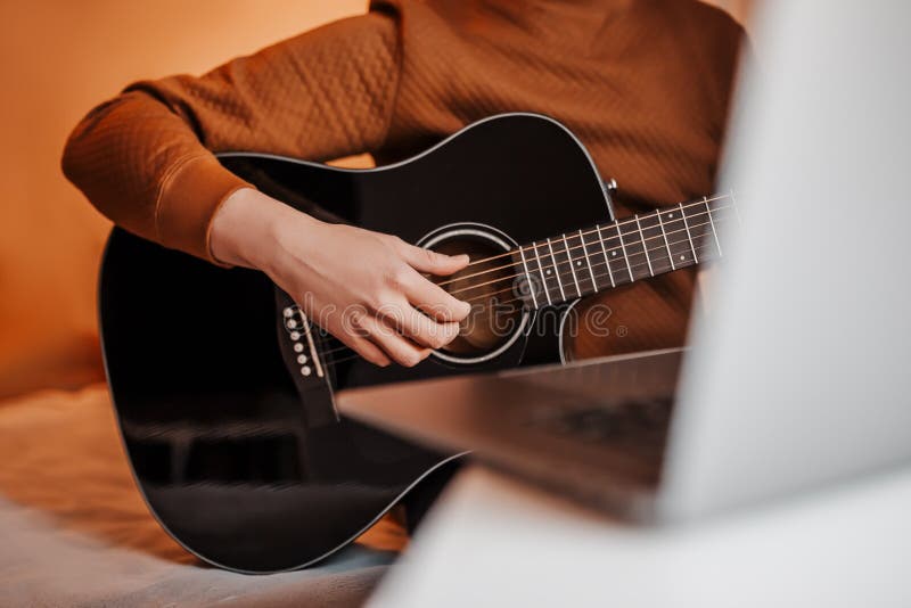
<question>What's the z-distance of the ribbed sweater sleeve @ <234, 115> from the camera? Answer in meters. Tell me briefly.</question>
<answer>The depth of the ribbed sweater sleeve @ <234, 115> is 1.443 m.</answer>
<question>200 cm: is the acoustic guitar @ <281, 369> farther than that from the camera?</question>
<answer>no</answer>
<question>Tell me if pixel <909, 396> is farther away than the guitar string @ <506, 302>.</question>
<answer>no</answer>
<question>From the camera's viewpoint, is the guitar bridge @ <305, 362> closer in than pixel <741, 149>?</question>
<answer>no</answer>
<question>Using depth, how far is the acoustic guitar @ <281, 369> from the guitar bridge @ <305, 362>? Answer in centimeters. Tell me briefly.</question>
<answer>Measured in 3D, the distance from the acoustic guitar @ <281, 369> to the guitar bridge @ <305, 362> is 2.8 cm.</answer>
